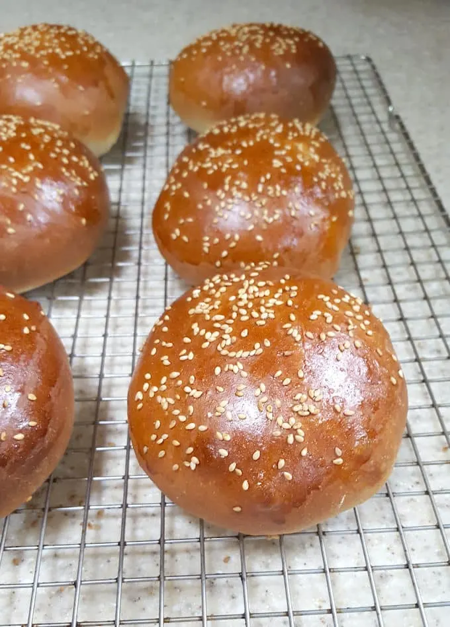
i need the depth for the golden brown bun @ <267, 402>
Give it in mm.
320
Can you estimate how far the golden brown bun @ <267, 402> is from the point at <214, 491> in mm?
38
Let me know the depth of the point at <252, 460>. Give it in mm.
315
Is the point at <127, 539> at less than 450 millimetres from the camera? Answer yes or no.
Yes
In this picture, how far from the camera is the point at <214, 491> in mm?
319
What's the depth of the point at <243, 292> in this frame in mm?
357
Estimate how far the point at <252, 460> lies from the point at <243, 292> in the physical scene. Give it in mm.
75
